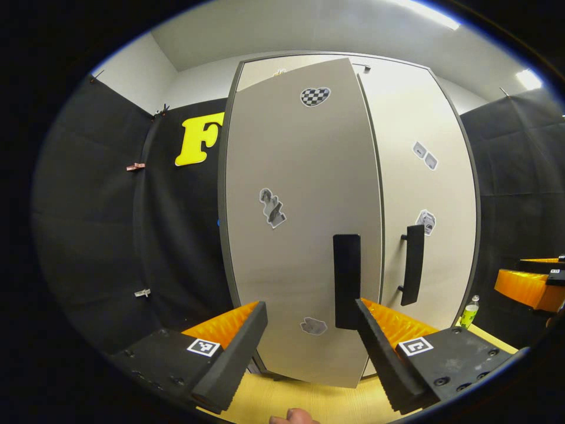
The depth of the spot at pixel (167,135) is 90.8 centimetres.
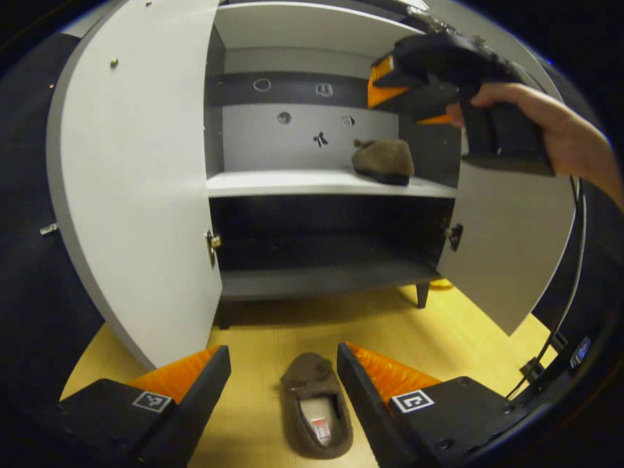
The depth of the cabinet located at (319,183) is 34.7 centimetres.
